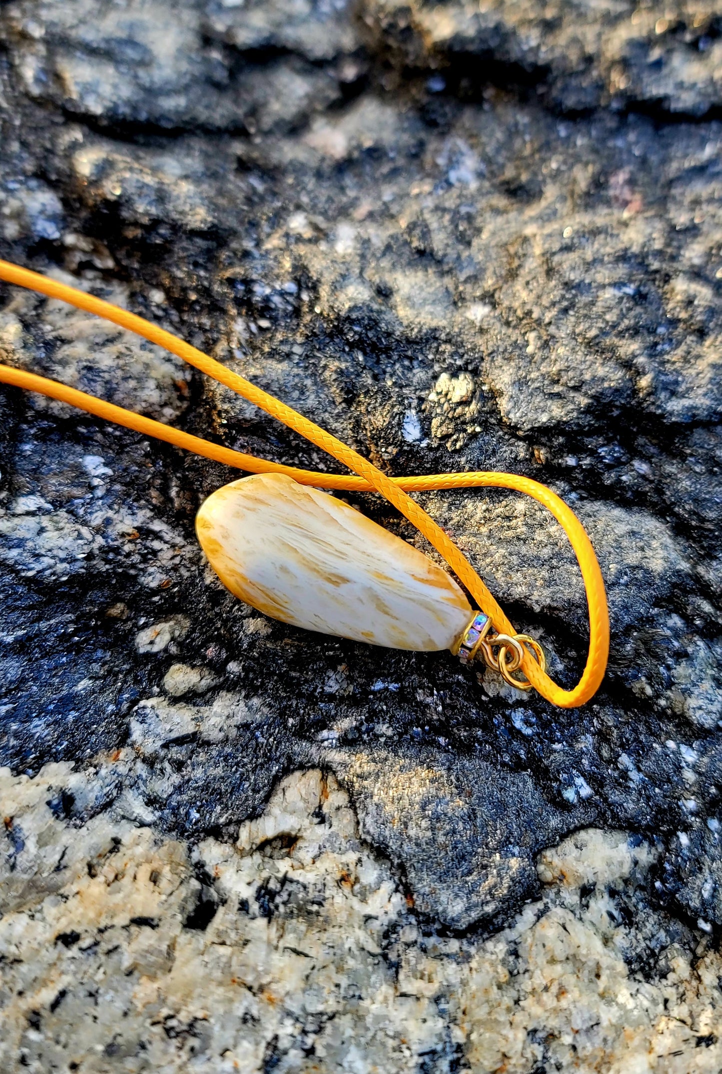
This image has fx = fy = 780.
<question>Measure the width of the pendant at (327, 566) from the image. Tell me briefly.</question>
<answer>16 mm</answer>
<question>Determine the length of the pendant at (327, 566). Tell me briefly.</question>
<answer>Roughly 36 mm.</answer>
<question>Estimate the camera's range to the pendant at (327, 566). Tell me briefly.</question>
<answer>Depth: 96 mm.</answer>
